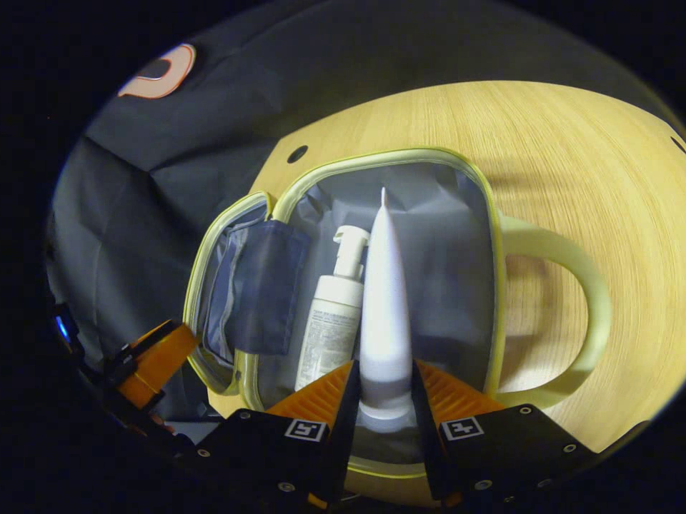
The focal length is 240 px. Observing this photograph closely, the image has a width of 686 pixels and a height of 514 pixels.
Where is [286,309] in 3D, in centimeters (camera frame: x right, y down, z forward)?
(-5.7, 5.8, 22.0)

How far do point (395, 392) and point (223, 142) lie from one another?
62.5 centimetres

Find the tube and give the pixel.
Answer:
[385, 300]

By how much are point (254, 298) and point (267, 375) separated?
0.293ft

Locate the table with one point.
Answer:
(564, 157)

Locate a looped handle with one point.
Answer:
(585, 285)

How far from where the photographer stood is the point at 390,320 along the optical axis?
114mm

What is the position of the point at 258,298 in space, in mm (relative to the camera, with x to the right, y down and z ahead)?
(-81, 43, 203)

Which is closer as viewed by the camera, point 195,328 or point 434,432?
point 434,432

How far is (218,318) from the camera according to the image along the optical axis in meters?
0.286

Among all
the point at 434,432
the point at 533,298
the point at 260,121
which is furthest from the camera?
the point at 260,121

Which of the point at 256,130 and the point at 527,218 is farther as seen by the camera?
the point at 256,130

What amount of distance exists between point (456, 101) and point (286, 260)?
345 millimetres

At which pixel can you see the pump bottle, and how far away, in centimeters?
[335,314], 18.2 centimeters

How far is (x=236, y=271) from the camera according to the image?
28.7 centimetres

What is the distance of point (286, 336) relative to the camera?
0.215 meters

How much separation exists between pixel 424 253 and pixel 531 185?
0.444 feet

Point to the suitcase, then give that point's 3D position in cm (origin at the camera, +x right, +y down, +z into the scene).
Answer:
(435,219), at (8.2, -3.9, 19.2)

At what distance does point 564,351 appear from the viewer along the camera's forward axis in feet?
0.321

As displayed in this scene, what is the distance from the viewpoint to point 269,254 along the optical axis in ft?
0.706

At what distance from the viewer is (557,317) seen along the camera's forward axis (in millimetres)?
113

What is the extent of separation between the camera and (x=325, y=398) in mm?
91
